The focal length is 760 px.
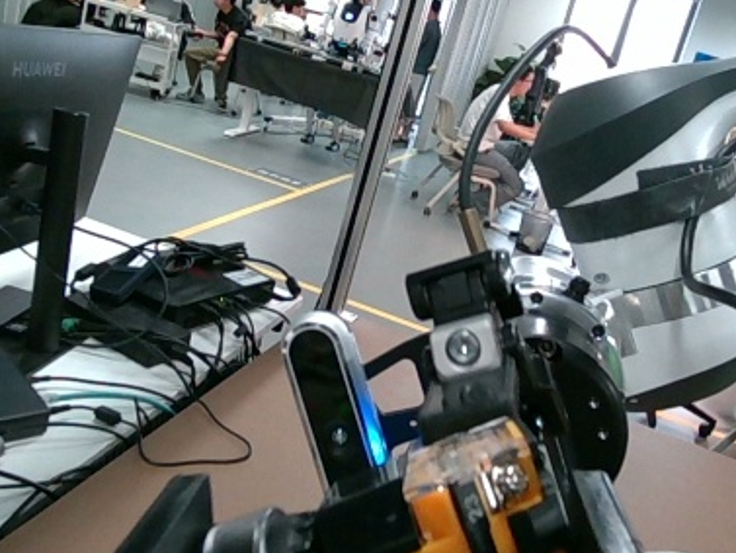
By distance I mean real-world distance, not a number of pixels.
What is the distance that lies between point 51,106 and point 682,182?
86.2 centimetres

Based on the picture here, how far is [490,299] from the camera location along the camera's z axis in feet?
0.839

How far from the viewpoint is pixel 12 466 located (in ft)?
2.705

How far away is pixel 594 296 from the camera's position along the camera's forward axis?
15.71 inches

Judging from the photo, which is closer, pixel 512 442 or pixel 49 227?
pixel 512 442

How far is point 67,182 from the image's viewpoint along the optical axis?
97.9 centimetres

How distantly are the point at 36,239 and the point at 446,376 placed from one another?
3.289 feet

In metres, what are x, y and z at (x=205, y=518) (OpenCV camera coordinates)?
(-0.032, 0.048, 0.160)

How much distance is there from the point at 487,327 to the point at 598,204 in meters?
0.174

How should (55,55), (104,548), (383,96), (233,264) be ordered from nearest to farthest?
(104,548), (55,55), (383,96), (233,264)

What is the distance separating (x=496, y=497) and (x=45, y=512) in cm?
75.7

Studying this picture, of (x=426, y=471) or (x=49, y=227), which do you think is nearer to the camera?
(x=426, y=471)

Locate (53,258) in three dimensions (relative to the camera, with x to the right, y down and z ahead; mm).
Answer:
(-398, -25, 1005)

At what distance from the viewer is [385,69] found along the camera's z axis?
1257 mm

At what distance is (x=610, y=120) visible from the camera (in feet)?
1.238

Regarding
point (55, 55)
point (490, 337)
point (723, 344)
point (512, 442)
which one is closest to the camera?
point (512, 442)

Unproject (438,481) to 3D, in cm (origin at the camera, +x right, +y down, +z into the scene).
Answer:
(1.3, 3.6, 13.8)

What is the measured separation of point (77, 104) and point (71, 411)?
1.344 ft

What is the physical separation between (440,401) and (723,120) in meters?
0.252

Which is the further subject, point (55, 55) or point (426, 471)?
point (55, 55)

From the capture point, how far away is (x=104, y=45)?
3.455ft

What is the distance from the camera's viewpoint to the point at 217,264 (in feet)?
4.382

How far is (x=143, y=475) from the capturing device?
2.868 feet
